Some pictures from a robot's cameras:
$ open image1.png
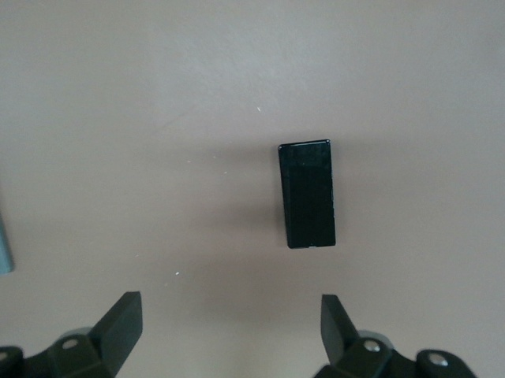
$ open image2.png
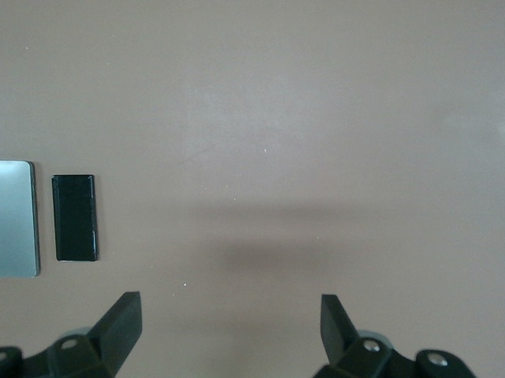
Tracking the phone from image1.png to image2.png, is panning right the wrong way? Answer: Yes
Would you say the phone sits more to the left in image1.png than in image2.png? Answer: No
